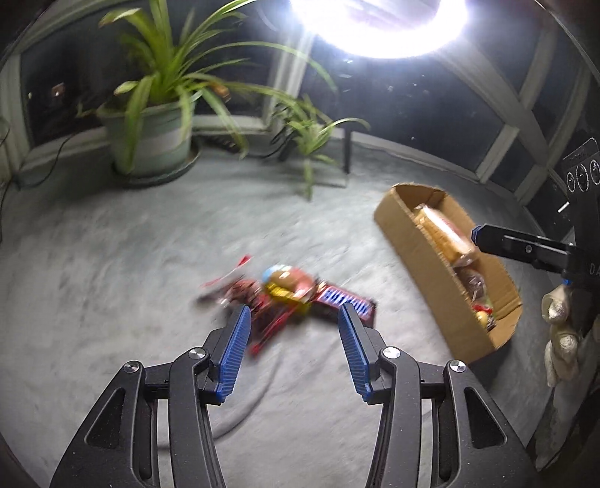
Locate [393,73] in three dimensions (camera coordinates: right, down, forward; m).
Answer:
(0.231, -0.417, 0.393)

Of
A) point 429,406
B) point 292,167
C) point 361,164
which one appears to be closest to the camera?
point 429,406

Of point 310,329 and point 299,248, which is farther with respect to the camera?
point 299,248

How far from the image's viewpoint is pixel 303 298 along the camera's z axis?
0.201 metres

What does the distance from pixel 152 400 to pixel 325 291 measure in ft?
0.583

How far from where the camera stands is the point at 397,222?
0.285 metres

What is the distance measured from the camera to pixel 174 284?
200 mm

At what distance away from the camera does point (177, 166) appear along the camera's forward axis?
0.289m

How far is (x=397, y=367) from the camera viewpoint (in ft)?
0.219

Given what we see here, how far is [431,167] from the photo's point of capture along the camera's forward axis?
0.599 m

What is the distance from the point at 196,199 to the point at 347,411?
29.3cm

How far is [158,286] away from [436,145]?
2.672ft

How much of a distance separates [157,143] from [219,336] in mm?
267

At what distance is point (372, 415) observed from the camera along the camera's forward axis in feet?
0.532

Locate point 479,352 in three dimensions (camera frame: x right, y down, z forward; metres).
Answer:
(0.206, 0.115, 0.177)

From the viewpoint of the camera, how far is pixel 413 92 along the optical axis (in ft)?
1.436

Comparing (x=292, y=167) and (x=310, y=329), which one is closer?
(x=310, y=329)

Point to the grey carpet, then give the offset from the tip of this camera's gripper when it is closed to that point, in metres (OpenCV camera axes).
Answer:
(112, 262), offset (-0.197, -0.021, 0.060)
